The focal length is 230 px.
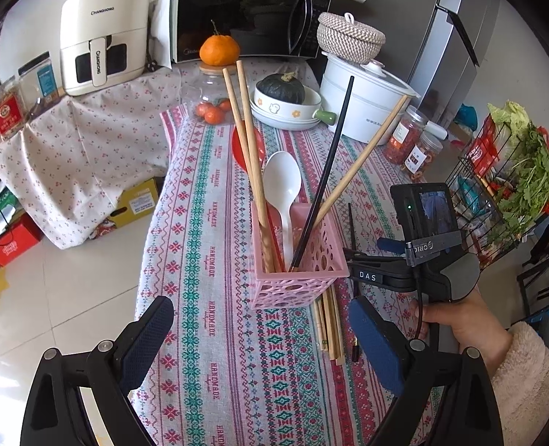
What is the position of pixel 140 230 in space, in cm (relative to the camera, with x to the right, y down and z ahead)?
(-41.4, 2.0, 61.3)

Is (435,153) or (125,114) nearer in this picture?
(435,153)

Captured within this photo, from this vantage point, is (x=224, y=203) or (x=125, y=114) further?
(x=125, y=114)

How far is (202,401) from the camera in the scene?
16.7 cm

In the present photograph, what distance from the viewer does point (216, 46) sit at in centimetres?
32.6

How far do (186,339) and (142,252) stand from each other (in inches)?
18.64

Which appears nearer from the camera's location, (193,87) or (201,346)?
(201,346)

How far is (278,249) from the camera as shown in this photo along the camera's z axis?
225 mm

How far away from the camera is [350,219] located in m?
0.353

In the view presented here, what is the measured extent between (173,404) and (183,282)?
14.3 cm

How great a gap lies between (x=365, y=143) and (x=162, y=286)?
1.794 feet

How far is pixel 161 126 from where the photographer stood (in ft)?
1.755

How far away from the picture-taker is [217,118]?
43.3 centimetres

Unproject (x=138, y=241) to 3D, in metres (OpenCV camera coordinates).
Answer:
(-0.411, 0.051, 0.592)

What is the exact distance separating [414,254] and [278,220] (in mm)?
138

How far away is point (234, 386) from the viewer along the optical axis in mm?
185

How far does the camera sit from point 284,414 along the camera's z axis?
173mm

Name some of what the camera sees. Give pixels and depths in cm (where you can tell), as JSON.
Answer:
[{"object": "black chopstick", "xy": [324, 178], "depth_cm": 19.7}, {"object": "squash", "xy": [281, 90], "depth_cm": 41.0}, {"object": "pink perforated basket", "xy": [302, 271]}, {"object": "white spoon", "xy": [282, 185], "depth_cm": 19.6}, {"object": "white cooker", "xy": [365, 97], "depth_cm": 40.6}]
